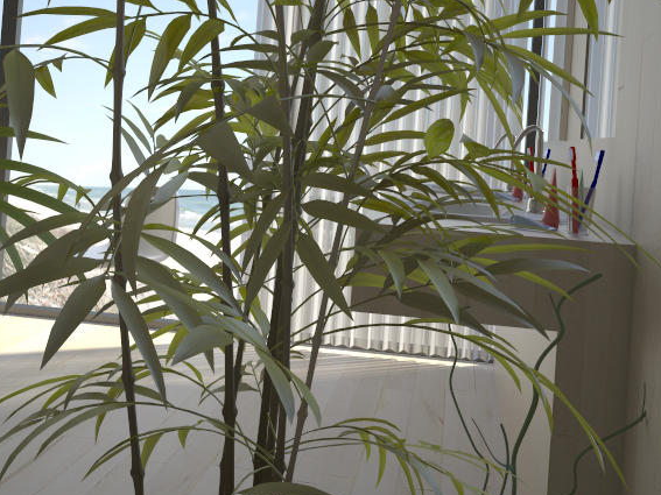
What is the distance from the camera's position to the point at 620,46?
230cm

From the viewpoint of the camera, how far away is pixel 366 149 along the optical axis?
4.55 meters

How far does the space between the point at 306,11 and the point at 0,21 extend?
1085 centimetres

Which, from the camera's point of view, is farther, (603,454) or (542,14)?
(603,454)

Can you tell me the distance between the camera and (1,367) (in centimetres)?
387

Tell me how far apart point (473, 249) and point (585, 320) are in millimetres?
1129

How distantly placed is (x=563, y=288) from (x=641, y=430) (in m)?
0.30

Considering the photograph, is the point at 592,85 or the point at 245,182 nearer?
the point at 245,182

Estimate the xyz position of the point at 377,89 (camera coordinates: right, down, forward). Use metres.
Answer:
(0.04, -0.12, 0.80)

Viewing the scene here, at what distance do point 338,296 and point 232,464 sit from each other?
1.01 feet

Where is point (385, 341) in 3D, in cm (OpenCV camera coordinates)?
(24, 40, 459)

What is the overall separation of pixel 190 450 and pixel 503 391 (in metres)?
1.15

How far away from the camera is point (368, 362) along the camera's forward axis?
447 centimetres

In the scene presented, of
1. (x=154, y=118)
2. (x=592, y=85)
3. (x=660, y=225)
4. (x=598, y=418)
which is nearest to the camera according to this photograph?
(x=660, y=225)

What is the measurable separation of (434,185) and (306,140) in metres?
3.05

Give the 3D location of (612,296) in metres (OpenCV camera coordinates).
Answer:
(0.53, 0.09, 2.00)

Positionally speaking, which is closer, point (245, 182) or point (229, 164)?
point (229, 164)

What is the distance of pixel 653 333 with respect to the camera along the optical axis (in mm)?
1791

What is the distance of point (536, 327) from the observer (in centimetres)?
87

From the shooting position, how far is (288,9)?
4488 millimetres

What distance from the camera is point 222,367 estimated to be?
13.7 feet

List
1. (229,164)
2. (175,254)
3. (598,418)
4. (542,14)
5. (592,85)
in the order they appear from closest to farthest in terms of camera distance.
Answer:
(229,164) < (175,254) < (542,14) < (598,418) < (592,85)

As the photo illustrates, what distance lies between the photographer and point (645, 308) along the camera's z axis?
187 centimetres
